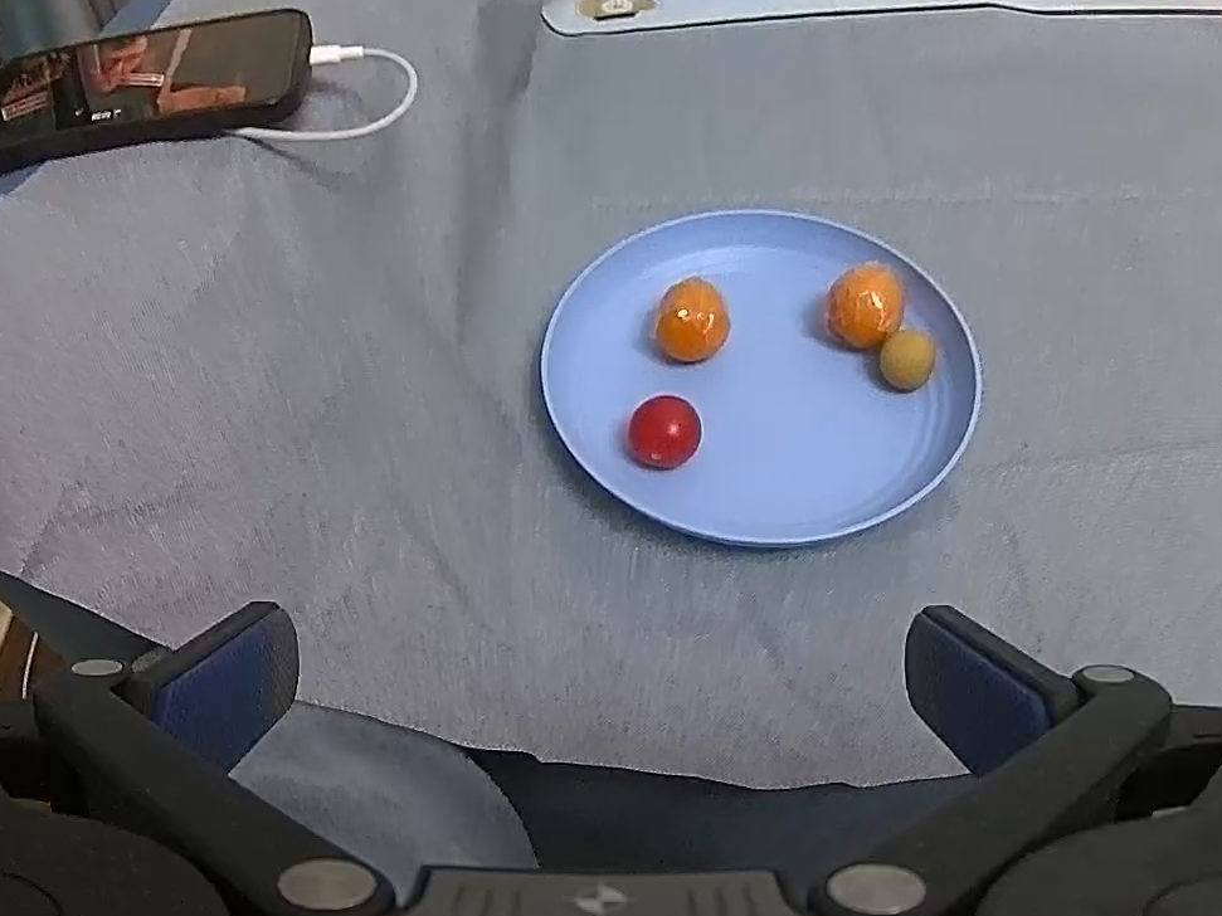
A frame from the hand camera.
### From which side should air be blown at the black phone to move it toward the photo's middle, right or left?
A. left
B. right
A

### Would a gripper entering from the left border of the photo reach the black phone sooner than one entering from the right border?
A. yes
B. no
A

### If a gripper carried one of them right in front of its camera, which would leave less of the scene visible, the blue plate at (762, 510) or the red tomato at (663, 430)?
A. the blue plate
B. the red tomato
A

